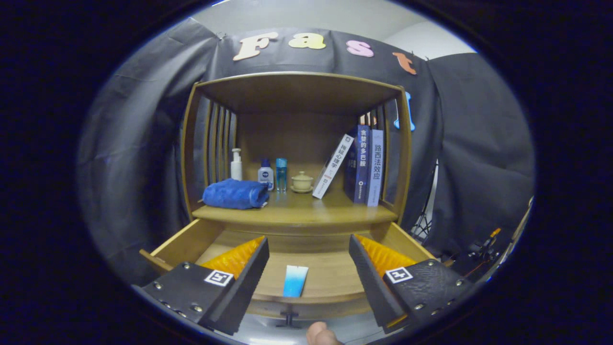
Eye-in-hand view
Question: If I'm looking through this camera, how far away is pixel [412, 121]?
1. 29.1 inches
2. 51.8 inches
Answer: 1

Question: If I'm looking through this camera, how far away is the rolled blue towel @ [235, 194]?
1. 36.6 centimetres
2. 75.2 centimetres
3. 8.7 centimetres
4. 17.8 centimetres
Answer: 1

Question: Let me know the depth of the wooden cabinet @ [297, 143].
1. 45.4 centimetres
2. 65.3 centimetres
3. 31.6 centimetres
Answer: 2

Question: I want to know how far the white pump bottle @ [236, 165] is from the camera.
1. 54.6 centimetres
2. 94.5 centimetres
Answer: 1

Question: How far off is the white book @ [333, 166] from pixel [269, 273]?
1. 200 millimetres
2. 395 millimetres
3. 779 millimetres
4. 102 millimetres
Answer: 2

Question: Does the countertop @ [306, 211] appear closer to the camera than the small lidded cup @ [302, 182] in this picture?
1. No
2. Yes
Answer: 2

